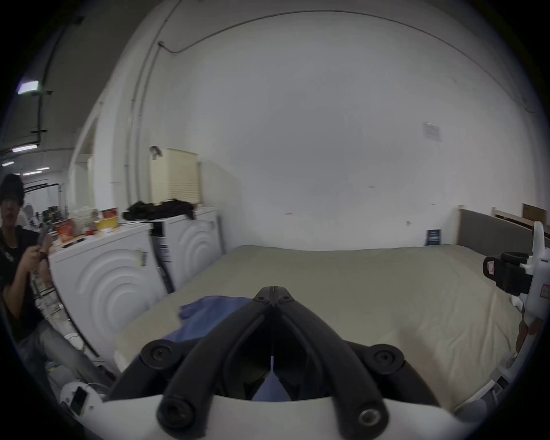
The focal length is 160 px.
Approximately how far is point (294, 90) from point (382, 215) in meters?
1.224

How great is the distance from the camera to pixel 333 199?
3.786ft

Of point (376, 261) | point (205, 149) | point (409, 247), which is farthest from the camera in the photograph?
point (205, 149)

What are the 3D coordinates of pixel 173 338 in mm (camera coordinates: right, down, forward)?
(-335, 388, 374)

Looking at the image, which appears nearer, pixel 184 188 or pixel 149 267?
pixel 149 267

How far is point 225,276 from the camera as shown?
82.3 cm

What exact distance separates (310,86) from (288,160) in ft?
2.265

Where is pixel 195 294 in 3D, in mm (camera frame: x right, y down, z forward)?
(-372, 342, 652)

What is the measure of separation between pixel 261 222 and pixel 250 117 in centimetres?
89.7

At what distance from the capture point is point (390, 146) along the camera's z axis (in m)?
0.961

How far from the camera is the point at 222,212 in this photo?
1416mm

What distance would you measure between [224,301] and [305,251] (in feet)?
2.296

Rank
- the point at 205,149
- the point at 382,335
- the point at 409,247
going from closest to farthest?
the point at 382,335
the point at 409,247
the point at 205,149

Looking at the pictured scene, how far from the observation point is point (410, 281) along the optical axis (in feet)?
1.916

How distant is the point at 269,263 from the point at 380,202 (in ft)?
3.050

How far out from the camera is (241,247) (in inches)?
49.53

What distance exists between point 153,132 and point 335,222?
2087mm

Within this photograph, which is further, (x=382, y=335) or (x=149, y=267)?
(x=149, y=267)

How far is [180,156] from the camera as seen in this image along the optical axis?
107.3 cm

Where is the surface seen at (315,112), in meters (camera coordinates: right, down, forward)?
(0.309, -0.841, 1.056)

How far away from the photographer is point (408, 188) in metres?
0.978

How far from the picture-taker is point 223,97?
3.912 feet
